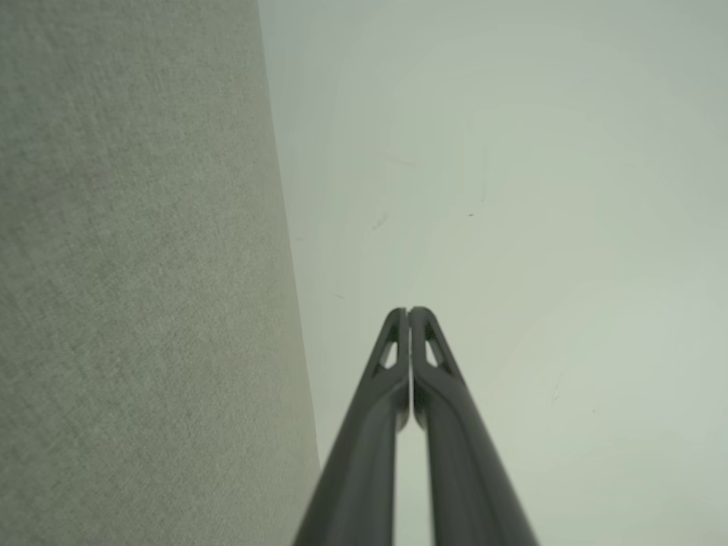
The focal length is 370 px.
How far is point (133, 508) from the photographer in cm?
17.8

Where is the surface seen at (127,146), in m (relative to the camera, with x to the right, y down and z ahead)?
(-0.098, -0.052, 0.159)

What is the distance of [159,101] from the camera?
0.177 meters

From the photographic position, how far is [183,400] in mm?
211

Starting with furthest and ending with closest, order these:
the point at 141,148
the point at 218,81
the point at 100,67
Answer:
1. the point at 218,81
2. the point at 141,148
3. the point at 100,67

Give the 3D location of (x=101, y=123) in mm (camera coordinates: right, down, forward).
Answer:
(-99, -56, 146)

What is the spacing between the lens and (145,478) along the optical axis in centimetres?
18.6

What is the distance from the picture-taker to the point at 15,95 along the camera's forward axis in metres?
0.114

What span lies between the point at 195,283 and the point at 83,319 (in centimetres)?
7.3

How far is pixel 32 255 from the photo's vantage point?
12.4cm

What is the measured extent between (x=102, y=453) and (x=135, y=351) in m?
0.041

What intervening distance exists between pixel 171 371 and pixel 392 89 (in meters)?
0.423

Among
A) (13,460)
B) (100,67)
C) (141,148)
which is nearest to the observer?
(13,460)

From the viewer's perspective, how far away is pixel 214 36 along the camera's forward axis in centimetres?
22.3

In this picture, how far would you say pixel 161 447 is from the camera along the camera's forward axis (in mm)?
196

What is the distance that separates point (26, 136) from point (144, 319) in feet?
0.283

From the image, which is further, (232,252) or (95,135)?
(232,252)

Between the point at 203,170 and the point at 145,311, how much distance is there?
0.281ft

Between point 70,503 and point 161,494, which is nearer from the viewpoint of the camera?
point 70,503

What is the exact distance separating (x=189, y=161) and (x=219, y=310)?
93 mm

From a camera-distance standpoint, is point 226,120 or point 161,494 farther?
point 226,120

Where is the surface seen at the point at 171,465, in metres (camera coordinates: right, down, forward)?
(-0.101, 0.102, 0.205)

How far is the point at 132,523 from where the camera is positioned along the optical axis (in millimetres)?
177
